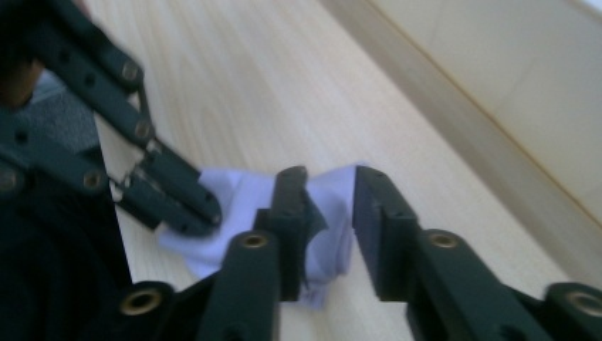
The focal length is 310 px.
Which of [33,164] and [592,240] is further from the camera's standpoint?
[592,240]

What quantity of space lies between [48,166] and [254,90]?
122 millimetres

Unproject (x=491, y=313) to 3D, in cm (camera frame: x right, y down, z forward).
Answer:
(3.1, 2.3, 4.9)

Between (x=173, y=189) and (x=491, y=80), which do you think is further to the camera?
(x=491, y=80)

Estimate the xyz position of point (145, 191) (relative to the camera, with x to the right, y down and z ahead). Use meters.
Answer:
(-0.059, 0.008, 0.117)

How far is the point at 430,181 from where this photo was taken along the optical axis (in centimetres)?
16.2

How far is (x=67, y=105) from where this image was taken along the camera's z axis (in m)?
1.04

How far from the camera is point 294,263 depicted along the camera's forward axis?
0.07m

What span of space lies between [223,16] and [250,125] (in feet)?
0.34

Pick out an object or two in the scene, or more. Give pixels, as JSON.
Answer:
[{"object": "cloth", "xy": [334, 213]}]

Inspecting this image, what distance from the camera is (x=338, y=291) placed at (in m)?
0.14

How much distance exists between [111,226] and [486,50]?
31.3 centimetres

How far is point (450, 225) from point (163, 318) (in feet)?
0.45

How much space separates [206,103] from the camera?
19.7 cm

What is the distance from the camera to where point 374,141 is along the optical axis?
6.90 inches

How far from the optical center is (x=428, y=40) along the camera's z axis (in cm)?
18.7

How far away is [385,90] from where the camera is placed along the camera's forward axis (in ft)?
0.62

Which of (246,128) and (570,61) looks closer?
(570,61)
